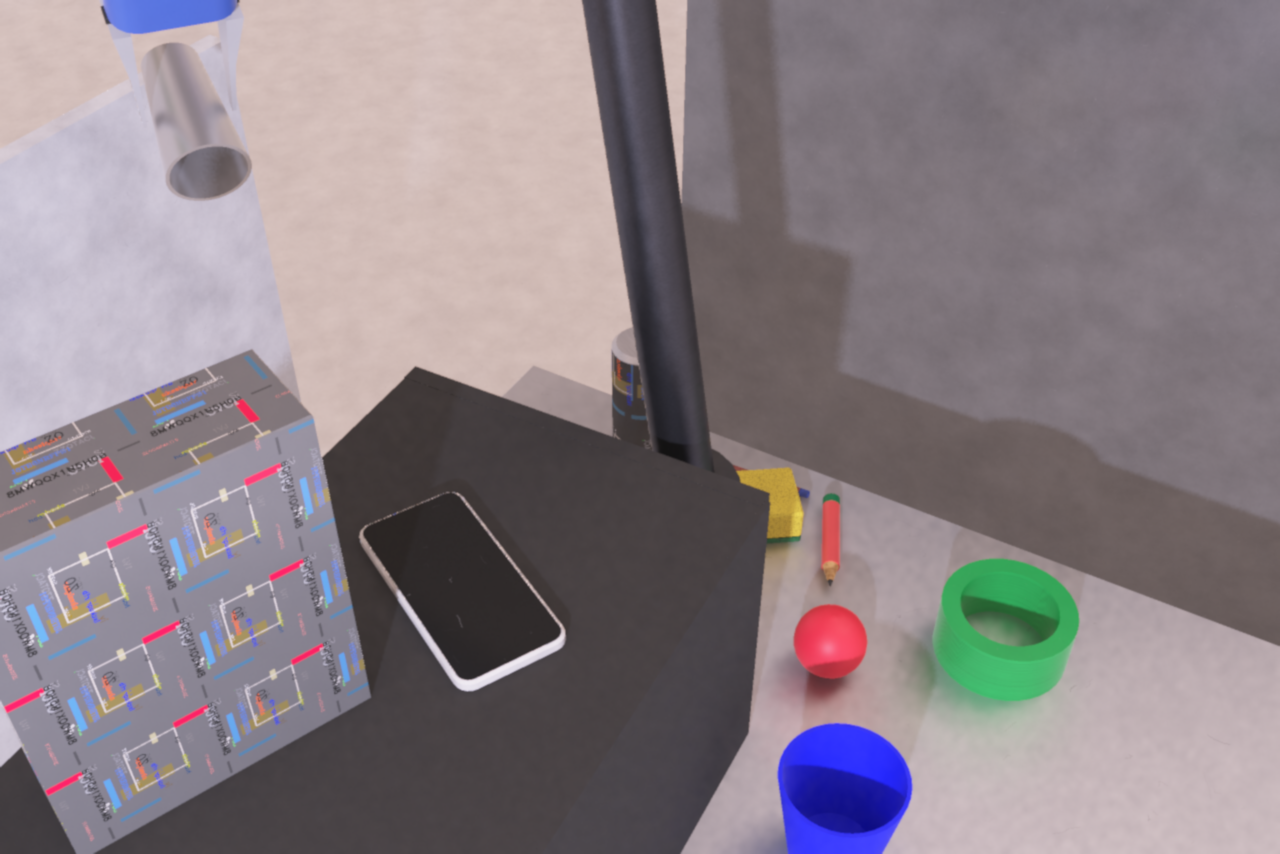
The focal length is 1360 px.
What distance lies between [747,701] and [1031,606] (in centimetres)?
26.5

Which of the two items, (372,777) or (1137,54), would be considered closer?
(372,777)

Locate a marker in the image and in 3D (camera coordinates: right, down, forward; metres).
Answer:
(830,536), at (0.162, 0.093, 1.155)

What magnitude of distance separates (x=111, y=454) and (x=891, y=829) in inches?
21.26

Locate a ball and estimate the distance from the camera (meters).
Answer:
(830, 641), 1.025 meters

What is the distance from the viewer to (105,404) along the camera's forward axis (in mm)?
1345

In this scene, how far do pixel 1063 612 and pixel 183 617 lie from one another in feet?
2.252

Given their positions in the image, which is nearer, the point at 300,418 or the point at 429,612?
the point at 300,418

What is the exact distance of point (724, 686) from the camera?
90.7 cm

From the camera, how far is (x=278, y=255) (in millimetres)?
2760

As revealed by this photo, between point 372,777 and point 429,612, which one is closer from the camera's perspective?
point 372,777

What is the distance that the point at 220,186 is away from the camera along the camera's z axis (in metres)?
1.081

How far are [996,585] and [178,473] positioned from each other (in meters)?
0.712

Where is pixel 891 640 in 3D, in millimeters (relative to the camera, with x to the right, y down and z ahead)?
(201, 171, 1090)

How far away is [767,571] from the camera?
1146mm

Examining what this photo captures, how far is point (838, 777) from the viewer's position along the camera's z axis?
3.108 feet

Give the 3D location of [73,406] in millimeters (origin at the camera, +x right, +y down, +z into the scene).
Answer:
(-545, -20, 1308)

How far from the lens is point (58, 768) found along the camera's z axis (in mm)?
628

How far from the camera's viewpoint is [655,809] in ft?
2.776
